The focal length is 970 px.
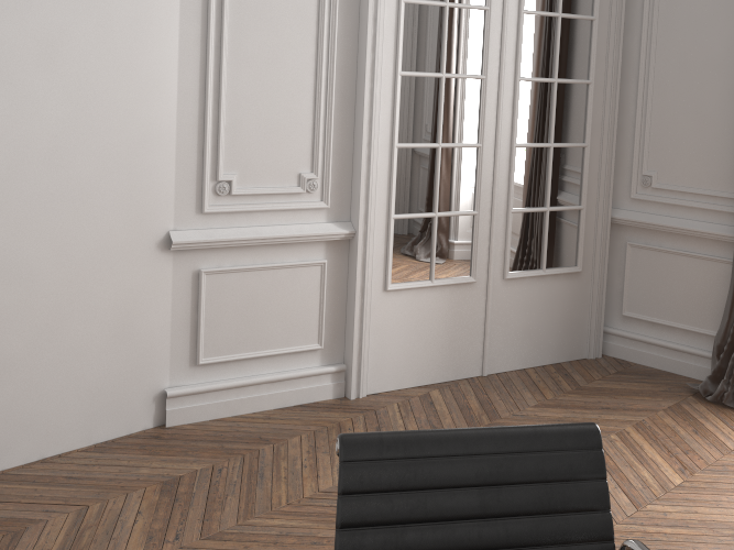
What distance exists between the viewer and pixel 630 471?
3.89m

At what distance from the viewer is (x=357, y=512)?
1.66 meters

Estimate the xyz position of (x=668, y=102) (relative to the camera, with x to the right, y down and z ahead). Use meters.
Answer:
(1.58, -0.90, 4.95)

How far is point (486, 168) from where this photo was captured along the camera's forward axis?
4.74 m

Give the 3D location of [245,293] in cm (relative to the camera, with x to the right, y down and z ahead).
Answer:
(-52, 7, 429)

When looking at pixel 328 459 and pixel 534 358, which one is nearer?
pixel 328 459

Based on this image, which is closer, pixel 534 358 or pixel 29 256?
pixel 29 256

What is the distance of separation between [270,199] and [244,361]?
71 cm

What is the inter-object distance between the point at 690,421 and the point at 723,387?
0.35 m

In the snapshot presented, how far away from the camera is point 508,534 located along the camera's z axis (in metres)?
1.70

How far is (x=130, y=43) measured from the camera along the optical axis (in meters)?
3.76

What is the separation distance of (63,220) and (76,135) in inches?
12.6

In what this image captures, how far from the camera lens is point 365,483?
5.46 ft

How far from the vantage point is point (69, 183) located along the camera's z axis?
3708 mm

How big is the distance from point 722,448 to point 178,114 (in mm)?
2665

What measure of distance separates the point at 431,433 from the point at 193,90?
2.63 m

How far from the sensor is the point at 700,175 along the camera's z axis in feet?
16.0

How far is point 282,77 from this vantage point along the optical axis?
4164mm

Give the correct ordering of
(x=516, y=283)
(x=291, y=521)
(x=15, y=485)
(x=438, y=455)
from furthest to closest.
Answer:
(x=516, y=283)
(x=15, y=485)
(x=291, y=521)
(x=438, y=455)

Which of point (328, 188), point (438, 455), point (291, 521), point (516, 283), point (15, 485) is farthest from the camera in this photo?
point (516, 283)

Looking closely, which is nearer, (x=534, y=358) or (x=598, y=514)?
(x=598, y=514)

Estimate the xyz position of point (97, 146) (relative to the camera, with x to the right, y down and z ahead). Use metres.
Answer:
(-1.02, -0.49, 3.76)

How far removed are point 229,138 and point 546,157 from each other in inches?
67.1
